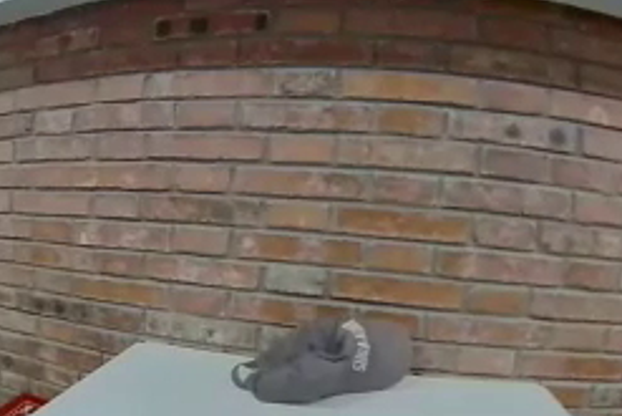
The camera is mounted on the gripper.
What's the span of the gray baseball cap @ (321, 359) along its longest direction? Taking its longest dimension, the gray baseball cap @ (321, 359) measures about 29.5 centimetres.
